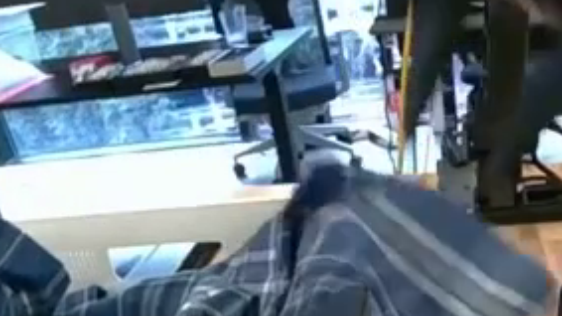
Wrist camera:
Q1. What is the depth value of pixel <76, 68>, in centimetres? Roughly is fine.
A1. 239 cm

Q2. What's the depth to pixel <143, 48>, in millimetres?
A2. 2518 mm

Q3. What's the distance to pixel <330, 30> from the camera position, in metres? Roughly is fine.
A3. 3.45 m

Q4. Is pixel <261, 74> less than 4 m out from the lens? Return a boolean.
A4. true

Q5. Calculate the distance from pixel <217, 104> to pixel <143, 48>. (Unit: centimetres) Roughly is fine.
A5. 107 cm

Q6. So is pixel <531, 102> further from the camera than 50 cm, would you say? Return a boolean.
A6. false

